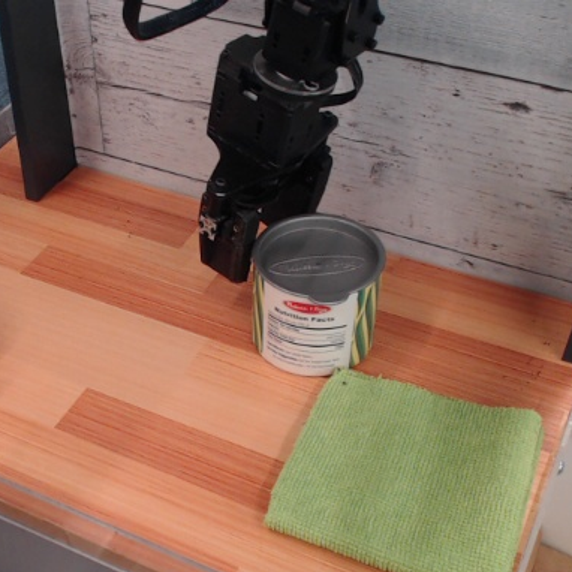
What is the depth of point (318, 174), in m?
0.48
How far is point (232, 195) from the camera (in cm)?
44.2
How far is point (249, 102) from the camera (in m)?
0.43
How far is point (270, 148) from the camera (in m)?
0.44
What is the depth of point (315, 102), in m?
0.43
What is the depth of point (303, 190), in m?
0.49
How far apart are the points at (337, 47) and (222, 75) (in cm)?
5.8
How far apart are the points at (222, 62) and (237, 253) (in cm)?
9.2
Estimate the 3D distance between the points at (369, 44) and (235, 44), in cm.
6.3
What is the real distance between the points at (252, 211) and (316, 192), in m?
0.07
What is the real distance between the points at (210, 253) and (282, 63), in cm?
10.8
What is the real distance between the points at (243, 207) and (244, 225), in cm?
0.9
